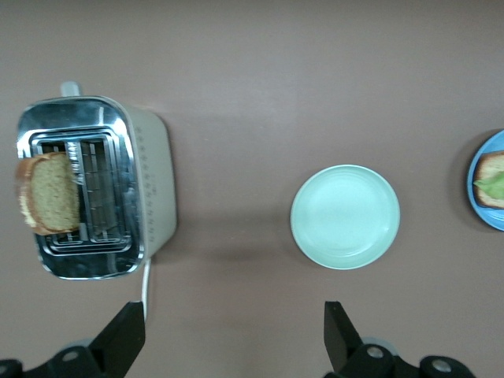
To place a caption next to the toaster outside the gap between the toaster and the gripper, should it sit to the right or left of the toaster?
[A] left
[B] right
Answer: A
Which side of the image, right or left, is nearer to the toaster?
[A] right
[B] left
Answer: B
